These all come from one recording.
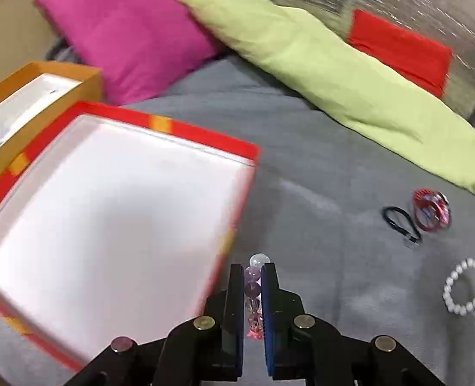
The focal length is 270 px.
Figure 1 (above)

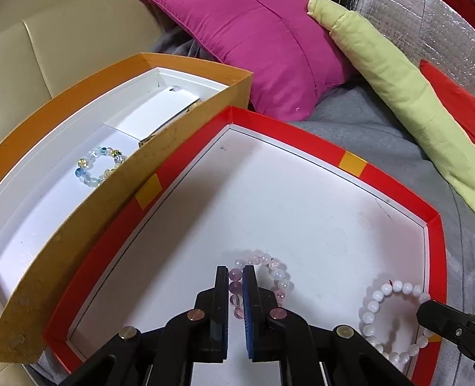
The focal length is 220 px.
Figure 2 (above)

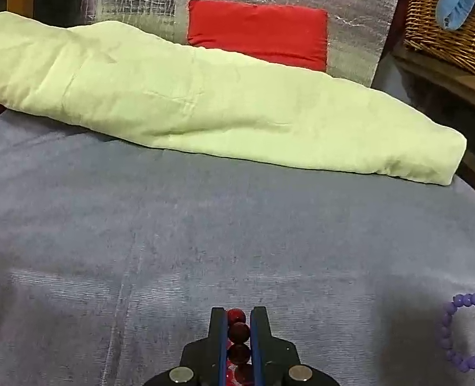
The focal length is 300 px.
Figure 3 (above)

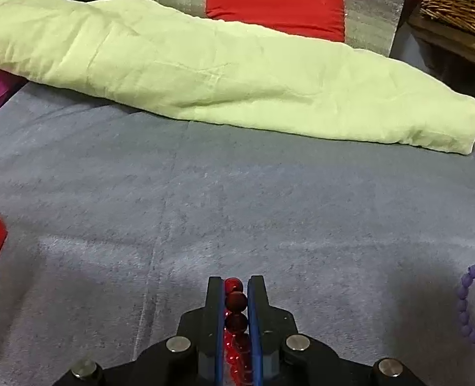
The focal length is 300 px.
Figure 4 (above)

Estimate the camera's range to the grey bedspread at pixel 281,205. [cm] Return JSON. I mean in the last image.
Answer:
{"value_cm": 26.6}
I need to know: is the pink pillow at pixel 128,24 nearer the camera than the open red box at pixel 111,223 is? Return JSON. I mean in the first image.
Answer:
{"value": false}
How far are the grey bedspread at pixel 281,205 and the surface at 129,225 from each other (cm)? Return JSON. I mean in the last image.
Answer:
{"value_cm": 13.1}
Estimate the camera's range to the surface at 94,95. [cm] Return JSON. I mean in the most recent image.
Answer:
{"value_cm": 34.8}
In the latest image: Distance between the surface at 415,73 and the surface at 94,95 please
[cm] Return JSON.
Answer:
{"value_cm": 50.4}
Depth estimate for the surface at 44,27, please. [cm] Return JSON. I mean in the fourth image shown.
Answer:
{"value_cm": 28.7}
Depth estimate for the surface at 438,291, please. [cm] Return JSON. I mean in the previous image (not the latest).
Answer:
{"value_cm": 24.2}
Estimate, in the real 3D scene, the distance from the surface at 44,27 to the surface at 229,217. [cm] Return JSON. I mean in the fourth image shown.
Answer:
{"value_cm": 33.7}
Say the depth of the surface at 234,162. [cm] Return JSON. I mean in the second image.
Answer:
{"value_cm": 20.4}
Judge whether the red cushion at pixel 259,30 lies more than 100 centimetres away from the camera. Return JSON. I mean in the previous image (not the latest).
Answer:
{"value": false}
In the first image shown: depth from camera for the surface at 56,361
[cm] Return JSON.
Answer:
{"value_cm": 14.8}
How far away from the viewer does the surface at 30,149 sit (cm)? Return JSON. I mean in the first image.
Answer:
{"value_cm": 24.8}
